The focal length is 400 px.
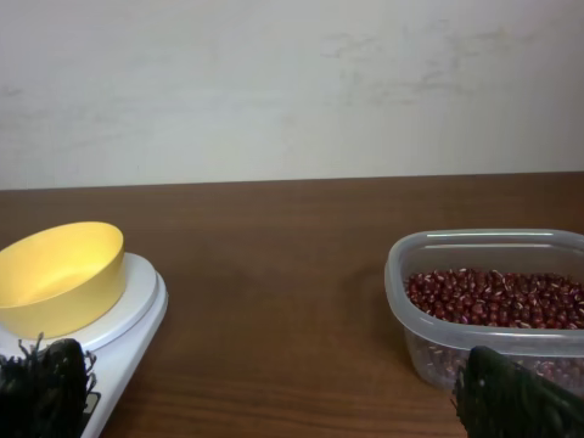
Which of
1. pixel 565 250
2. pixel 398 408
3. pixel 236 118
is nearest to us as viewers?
pixel 398 408

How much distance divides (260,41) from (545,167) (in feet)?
1.451

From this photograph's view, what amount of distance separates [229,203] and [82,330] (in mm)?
304

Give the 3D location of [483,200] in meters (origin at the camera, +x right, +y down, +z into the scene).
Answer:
(0.249, -0.025, 0.521)

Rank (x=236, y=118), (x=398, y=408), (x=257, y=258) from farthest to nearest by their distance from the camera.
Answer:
(x=236, y=118) → (x=257, y=258) → (x=398, y=408)

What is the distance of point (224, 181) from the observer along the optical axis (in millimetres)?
652

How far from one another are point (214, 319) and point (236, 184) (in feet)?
1.017

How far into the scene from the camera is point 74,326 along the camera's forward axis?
30.1 cm

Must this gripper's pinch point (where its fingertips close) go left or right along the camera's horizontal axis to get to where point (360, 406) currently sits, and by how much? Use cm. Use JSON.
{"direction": "right", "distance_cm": 5.1}

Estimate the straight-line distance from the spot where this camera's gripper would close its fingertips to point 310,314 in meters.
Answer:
0.271

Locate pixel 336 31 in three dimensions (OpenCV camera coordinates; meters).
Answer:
(0.058, -0.248, 0.521)

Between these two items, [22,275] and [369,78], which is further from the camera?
[369,78]

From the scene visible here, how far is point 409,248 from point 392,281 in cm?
4.5

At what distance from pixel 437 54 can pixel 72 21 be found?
0.514 m

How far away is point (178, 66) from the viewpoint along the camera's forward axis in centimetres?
56.9

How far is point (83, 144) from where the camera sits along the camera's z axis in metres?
0.650

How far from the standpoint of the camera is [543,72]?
1.693ft

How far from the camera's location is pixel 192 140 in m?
0.622

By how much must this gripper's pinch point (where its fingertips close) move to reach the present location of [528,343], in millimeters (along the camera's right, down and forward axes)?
(135, 35, 128)

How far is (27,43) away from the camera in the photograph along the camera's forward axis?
57.8cm

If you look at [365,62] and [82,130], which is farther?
[82,130]

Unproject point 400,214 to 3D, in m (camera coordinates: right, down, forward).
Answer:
(0.138, -0.005, 0.507)

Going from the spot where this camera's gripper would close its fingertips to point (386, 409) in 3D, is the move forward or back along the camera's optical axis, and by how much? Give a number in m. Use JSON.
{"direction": "forward", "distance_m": 0.177}

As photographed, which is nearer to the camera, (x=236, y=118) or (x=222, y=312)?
(x=222, y=312)

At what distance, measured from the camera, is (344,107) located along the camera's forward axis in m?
0.569

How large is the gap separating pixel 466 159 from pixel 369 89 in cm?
17.8

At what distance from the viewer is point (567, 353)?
220 millimetres
